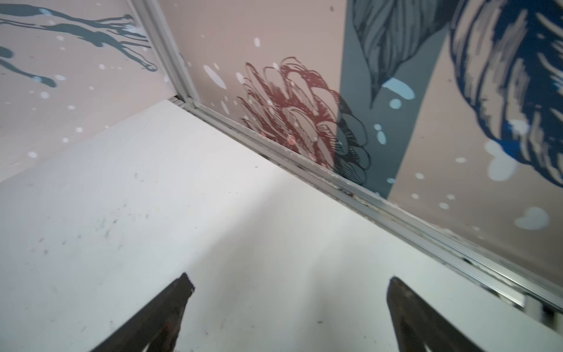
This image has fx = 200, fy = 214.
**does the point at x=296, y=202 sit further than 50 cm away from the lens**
no

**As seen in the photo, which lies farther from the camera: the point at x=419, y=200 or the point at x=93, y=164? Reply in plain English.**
The point at x=93, y=164, it's more distant.

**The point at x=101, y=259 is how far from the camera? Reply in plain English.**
Depth: 21.3 cm.

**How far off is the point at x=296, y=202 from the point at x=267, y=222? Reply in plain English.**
It's about 4.1 cm.

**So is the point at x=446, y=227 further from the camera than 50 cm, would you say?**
no

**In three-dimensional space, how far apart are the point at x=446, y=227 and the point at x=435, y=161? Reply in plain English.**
approx 8.1 cm

